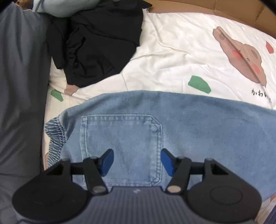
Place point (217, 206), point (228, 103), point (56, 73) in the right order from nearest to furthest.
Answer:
1. point (217, 206)
2. point (228, 103)
3. point (56, 73)

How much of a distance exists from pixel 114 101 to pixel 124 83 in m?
0.07

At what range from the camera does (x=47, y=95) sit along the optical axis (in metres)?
0.32

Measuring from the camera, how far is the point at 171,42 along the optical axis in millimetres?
284

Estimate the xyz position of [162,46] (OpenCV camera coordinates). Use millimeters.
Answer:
(64, -179, 282)

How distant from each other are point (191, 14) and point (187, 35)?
5.02 inches

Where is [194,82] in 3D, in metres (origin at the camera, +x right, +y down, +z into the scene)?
(0.126, -0.078, 0.251)

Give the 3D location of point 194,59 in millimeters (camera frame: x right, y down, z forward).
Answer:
(139, -140, 265)

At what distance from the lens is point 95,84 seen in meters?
0.29

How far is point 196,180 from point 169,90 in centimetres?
18.9

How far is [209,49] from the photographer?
0.26 metres

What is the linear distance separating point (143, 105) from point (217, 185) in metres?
0.20

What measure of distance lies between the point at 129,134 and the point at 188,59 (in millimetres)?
221

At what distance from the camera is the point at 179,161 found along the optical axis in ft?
0.31

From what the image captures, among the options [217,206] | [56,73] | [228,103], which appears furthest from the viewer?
[56,73]

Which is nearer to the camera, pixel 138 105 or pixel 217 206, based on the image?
pixel 217 206

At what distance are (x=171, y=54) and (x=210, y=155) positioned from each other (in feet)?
0.80

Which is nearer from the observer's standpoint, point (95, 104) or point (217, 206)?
point (217, 206)

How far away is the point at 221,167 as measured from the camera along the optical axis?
0.232 ft

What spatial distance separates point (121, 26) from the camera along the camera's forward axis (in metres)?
0.26

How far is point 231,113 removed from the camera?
8.34 inches

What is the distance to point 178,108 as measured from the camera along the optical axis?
0.23 m
